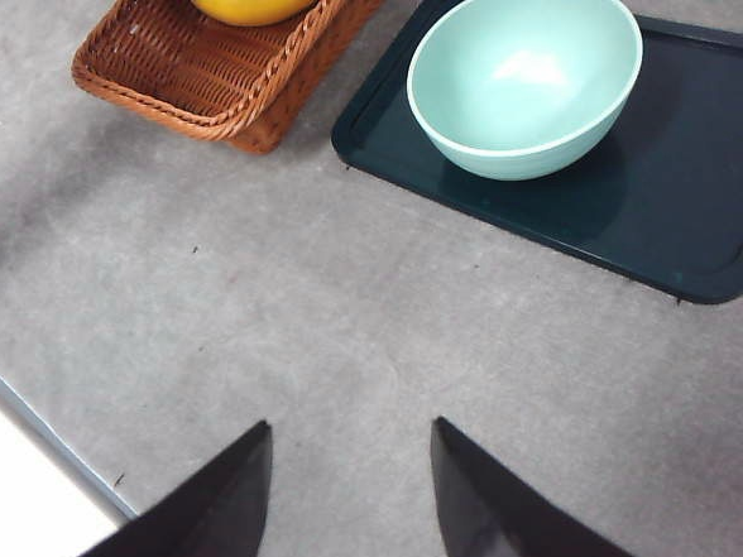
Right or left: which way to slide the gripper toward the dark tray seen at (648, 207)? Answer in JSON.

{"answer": "right"}

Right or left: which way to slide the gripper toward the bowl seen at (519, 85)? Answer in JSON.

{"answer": "right"}

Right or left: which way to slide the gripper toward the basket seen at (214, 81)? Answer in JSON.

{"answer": "left"}

